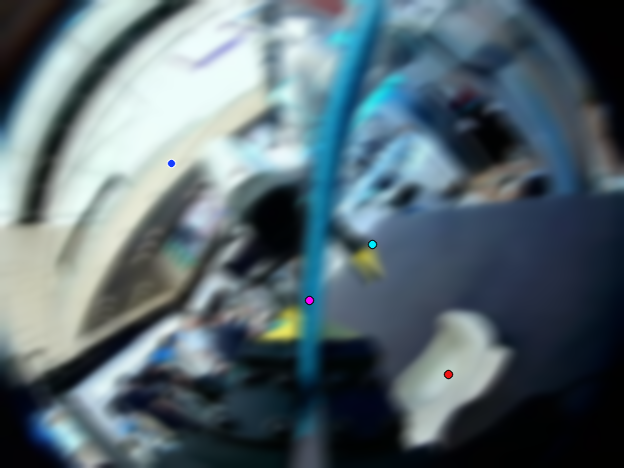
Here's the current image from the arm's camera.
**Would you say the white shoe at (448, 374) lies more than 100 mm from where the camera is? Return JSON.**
{"value": true}

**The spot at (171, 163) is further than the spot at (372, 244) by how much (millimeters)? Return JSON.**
{"value_mm": 3444}

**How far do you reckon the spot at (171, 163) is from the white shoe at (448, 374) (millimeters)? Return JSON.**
{"value_mm": 6111}

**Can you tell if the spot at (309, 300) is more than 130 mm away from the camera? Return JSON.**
{"value": false}

